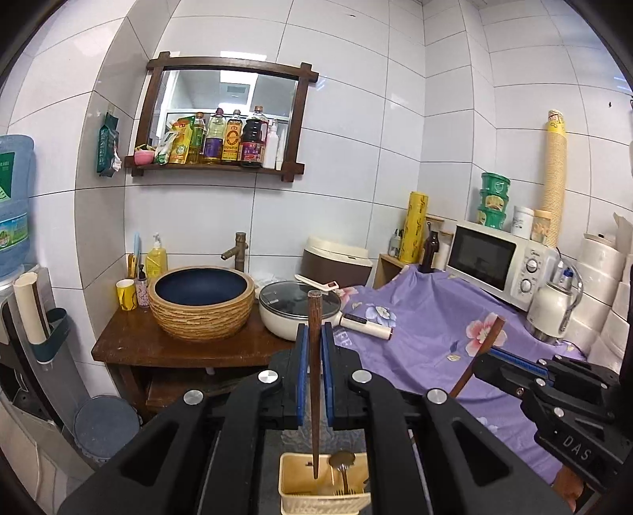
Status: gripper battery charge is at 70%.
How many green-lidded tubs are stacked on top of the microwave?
There are three green-lidded tubs in the stack.
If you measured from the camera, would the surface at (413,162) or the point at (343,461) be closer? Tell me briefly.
Closer: the point at (343,461)
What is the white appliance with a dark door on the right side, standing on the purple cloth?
A microwave oven
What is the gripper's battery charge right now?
The gripper's battery charge is 70%.
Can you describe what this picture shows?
A robot gripper holds a long brown utensil in a white-tiled kitchen area with a basin on a wooden counter, a lidded pan, and a table covered with a purple floral cloth.
